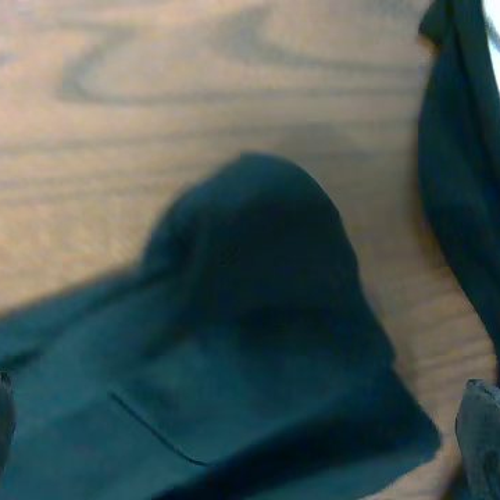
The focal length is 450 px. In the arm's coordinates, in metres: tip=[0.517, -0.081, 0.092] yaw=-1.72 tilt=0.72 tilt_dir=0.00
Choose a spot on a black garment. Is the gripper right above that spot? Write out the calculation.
Black garment: pixel (210, 389)
Spot straight below the gripper: (267, 396)
Gap right in the picture ≈ -0.025 m
Gap up in the picture ≈ 0.003 m
Picture right, in the arm's axes = (cos(yaw), sin(yaw)) = (cos(-1.72), sin(-1.72)) = (-0.149, -0.989)
Picture up, in the arm's axes = (-sin(yaw), cos(yaw)) = (0.989, -0.149)
Move = gap right · picture right + gap up · picture up = -0.025 · (-0.149, -0.989) + 0.003 · (0.989, -0.149) = (0.007, 0.024) m
Goal = tip + move = (0.517, -0.081) + (0.007, 0.024) = (0.524, -0.057) m
Distance to move = √(0.007² + 0.024²) = 0.025 m
Lined up (within 0.02 m)? 0.025 ≥ 0.02, so no
